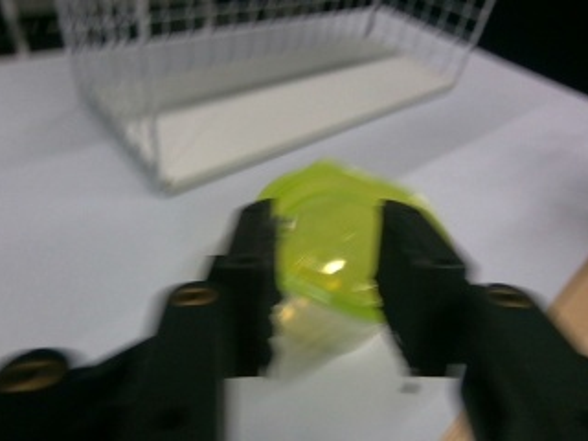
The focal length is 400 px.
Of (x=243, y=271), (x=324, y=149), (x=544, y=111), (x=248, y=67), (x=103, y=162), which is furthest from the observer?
(x=544, y=111)

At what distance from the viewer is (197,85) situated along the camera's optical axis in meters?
0.393

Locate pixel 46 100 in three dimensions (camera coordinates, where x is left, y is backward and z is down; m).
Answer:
(0.227, -0.362, -0.111)

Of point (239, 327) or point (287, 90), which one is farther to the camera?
point (287, 90)

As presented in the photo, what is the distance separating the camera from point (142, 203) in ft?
0.942

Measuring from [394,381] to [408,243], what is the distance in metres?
0.164

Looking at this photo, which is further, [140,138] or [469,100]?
[469,100]

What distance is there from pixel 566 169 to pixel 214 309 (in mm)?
455

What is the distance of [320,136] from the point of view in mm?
375

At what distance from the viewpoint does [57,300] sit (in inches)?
8.80

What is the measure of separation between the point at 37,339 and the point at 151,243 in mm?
84

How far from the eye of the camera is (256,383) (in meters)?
0.208

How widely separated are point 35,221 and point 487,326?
11.11 inches

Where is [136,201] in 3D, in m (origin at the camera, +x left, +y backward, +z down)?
(0.114, -0.288, -0.014)

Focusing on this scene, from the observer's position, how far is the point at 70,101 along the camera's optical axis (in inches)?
14.33

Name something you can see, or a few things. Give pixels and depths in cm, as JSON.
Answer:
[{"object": "green lid", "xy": [333, 239], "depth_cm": 20.5}]

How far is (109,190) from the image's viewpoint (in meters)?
0.292

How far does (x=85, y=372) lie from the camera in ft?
0.195
